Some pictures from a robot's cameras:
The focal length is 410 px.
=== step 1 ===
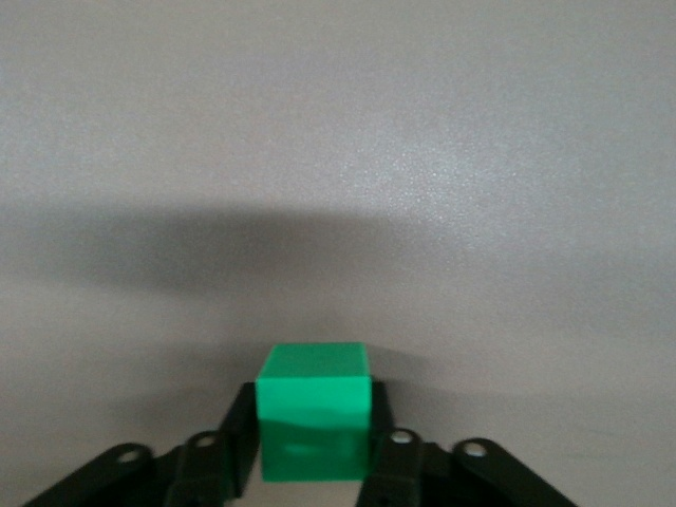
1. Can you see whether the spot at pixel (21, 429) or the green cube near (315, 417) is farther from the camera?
Between the green cube near (315, 417) and the spot at pixel (21, 429), the one that lies farther from the camera is the spot at pixel (21, 429).
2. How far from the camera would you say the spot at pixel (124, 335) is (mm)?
The distance from the camera to the spot at pixel (124, 335) is 154mm.
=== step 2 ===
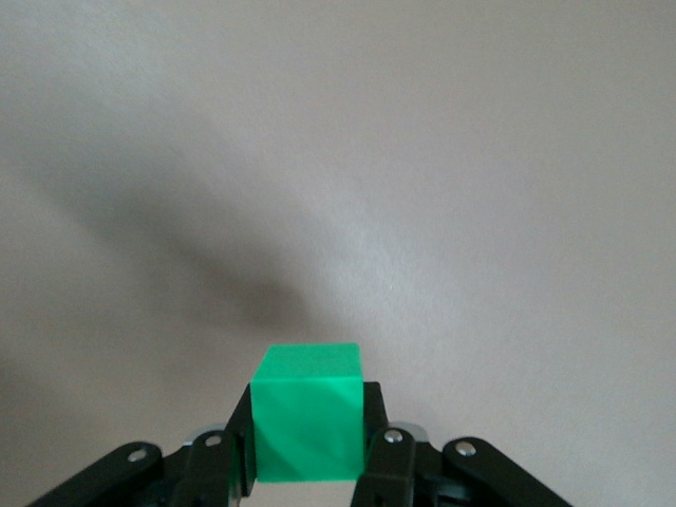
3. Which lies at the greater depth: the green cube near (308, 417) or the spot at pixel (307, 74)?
Between the green cube near (308, 417) and the spot at pixel (307, 74), the object deeper in the scene is the spot at pixel (307, 74).
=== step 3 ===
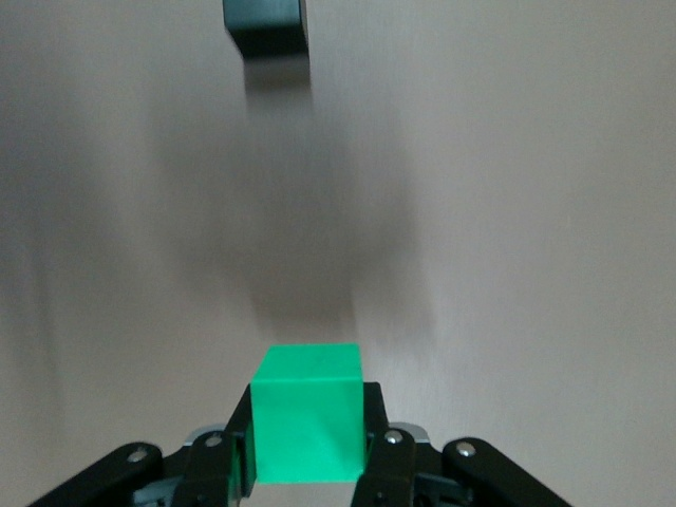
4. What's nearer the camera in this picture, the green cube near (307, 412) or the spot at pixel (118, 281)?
The nearer to the camera, of the green cube near (307, 412) and the spot at pixel (118, 281), is the green cube near (307, 412).
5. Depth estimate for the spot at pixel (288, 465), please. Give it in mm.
The depth of the spot at pixel (288, 465) is 126mm.
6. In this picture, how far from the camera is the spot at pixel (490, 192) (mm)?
The spot at pixel (490, 192) is at a depth of 206mm.
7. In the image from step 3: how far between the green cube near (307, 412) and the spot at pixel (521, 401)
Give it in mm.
Straight-line distance, the green cube near (307, 412) to the spot at pixel (521, 401): 132mm.
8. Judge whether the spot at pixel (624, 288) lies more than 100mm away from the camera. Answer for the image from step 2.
yes
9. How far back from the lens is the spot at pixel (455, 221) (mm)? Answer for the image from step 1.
The distance from the camera to the spot at pixel (455, 221) is 148mm.
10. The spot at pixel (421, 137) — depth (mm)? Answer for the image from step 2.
The z-distance from the camera to the spot at pixel (421, 137) is 247mm.
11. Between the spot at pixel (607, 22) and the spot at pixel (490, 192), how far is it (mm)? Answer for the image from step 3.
The segment joining the spot at pixel (490, 192) and the spot at pixel (607, 22) has a length of 102mm.
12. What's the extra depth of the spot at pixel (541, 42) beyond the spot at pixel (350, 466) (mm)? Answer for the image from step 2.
The extra depth of the spot at pixel (541, 42) over the spot at pixel (350, 466) is 122mm.
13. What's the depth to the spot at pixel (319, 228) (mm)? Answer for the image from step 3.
Seen from the camera, the spot at pixel (319, 228) lies at a depth of 210mm.
